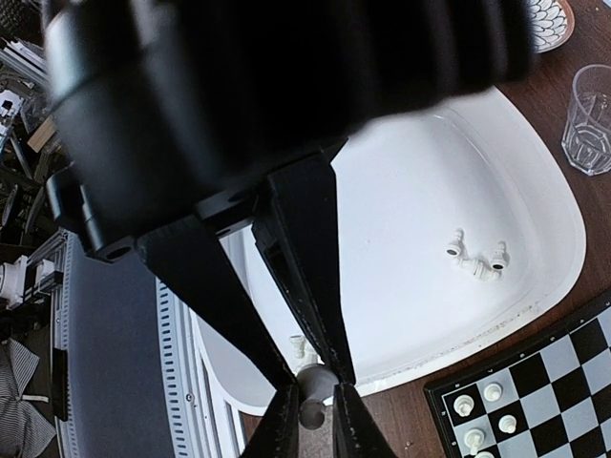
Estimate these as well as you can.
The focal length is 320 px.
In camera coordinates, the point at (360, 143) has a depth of 14.8 inches.
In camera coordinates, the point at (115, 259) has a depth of 3.4 inches.
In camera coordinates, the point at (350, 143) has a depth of 15.0 inches.
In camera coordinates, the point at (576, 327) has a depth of 8.2 inches.
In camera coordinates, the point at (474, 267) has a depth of 10.5 inches.
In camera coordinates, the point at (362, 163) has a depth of 14.4 inches.
